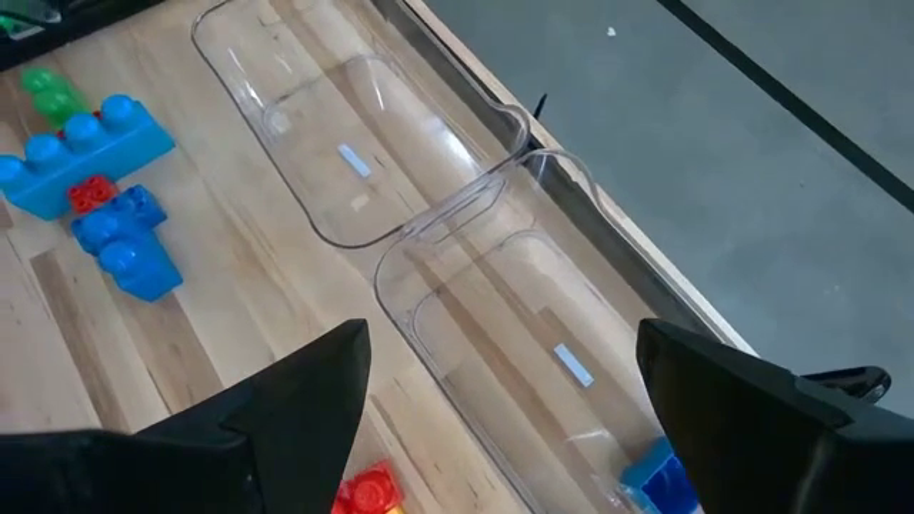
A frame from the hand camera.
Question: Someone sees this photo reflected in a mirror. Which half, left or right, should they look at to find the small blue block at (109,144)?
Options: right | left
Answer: right

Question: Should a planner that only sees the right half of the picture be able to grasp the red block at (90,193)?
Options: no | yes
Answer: no

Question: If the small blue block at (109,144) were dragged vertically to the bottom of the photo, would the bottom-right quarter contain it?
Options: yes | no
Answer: no

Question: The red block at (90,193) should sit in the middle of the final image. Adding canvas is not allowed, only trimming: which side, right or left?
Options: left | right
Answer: right

